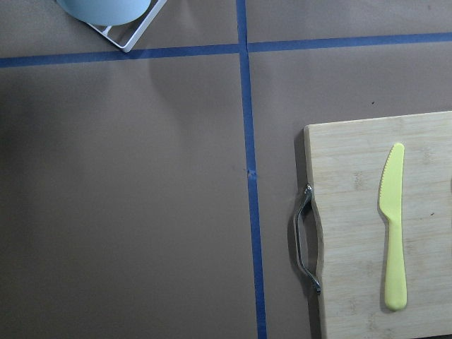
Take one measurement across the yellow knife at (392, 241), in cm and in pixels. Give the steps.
Real size: about 16.4 cm
Edges: (391, 150), (393, 310)
Size in pixels = sqrt((393 - 391)^2 + (310 - 150)^2) = 160 px
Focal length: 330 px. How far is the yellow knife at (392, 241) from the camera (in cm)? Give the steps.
Depth = focal length * real size / size in pixels = 330 * 16.4 / 160 = 33.8 cm
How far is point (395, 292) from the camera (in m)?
0.336
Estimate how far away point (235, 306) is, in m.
0.348
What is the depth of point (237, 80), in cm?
34.4
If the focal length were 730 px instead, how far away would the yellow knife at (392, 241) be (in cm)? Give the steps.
Depth = focal length * real size / size in pixels = 730 * 16.4 / 160 = 74.8 cm
